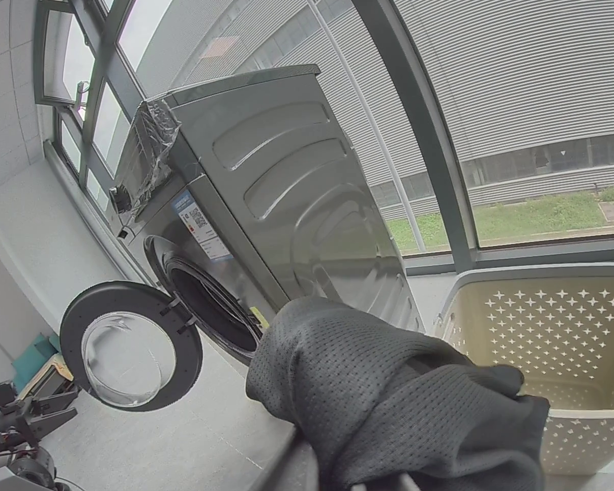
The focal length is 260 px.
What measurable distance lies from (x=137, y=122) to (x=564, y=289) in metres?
0.709

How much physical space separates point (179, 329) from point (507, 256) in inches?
45.01

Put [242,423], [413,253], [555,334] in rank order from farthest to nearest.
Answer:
[413,253] → [242,423] → [555,334]

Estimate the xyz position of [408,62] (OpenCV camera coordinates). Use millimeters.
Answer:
(261, -500, 609)

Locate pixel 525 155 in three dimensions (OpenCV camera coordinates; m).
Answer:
(0.690, -0.308, 0.667)

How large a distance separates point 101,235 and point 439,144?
4.399 metres

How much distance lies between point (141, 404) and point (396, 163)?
1.157 m

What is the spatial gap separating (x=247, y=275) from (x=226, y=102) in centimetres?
25.5

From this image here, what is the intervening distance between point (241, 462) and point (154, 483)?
0.466 meters

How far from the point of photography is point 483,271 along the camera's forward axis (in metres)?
0.427

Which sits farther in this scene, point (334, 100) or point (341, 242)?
point (334, 100)

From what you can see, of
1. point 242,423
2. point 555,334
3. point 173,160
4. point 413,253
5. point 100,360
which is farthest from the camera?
point 413,253

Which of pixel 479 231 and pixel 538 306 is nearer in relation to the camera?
pixel 538 306

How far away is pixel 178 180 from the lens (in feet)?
1.048

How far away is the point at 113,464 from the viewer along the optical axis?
89.3cm

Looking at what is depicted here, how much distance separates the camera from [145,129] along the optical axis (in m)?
0.292

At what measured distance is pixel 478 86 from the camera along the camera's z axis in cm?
64.5

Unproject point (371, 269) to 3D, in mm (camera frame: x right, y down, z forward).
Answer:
(144, 53, 574)

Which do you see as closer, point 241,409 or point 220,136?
point 220,136

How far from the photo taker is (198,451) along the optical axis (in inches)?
31.13

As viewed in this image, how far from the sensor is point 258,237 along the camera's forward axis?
37.6cm

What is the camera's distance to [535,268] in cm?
35.7

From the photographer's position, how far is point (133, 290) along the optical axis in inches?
26.18
